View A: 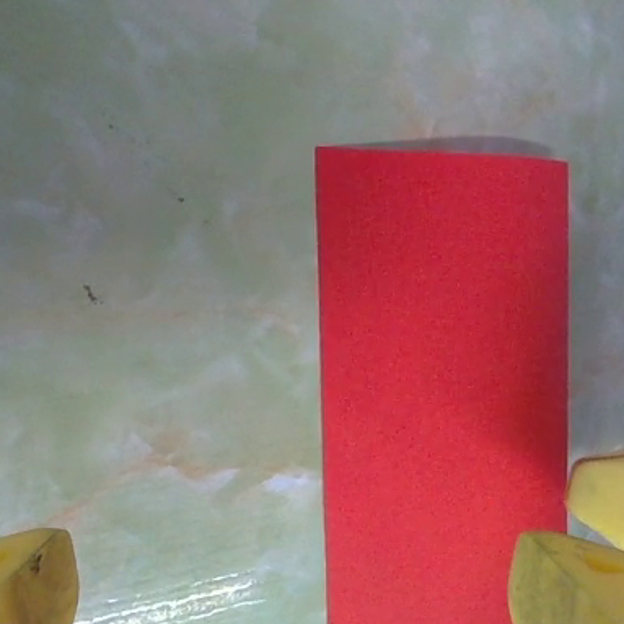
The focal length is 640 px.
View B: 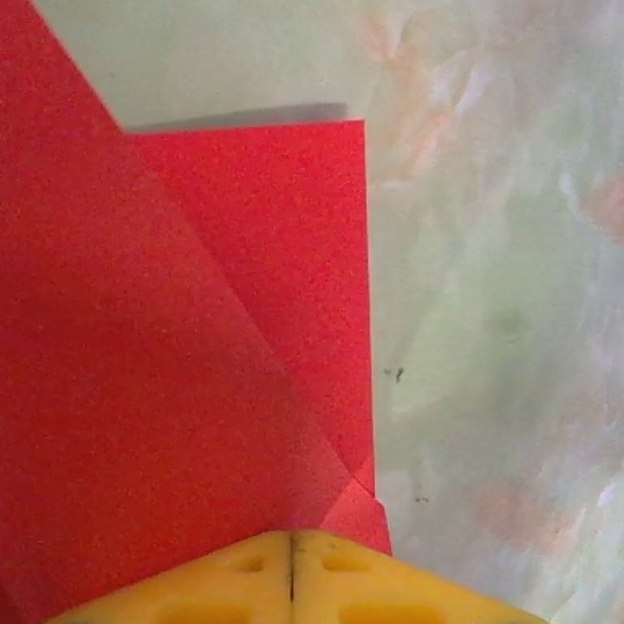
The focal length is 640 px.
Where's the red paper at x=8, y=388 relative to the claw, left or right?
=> With respect to the fingers, the red paper at x=8, y=388 is located on the left.
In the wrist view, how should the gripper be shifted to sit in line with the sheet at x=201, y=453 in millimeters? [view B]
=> For a straight-on approach to the sheet at x=201, y=453, shift the end effector 11 millimetres to the left and 19 millimetres up.
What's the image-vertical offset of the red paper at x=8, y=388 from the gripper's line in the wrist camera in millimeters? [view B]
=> In the eye-in-hand camera, the up/down gap between the gripper's aim and the red paper at x=8, y=388 is 36 millimetres up.
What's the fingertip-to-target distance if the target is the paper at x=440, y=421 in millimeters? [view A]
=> The paper at x=440, y=421 sits 115 millimetres from the gripper's fingertips.
